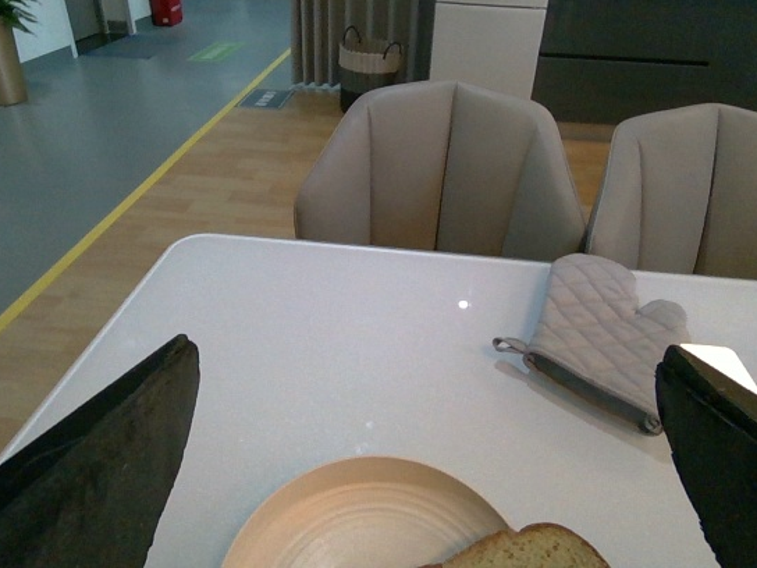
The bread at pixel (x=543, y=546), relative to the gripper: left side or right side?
The bread at pixel (x=543, y=546)? right.
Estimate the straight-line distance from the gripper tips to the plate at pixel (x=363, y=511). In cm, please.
The plate at pixel (x=363, y=511) is 40.2 cm away.
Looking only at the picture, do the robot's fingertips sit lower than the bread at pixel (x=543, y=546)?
No.
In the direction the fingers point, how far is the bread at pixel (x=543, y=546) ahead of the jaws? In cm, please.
Around 14.7 cm to go.
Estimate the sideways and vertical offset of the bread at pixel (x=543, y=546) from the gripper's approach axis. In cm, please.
Shift 10.9 cm to the right and 30.3 cm down.
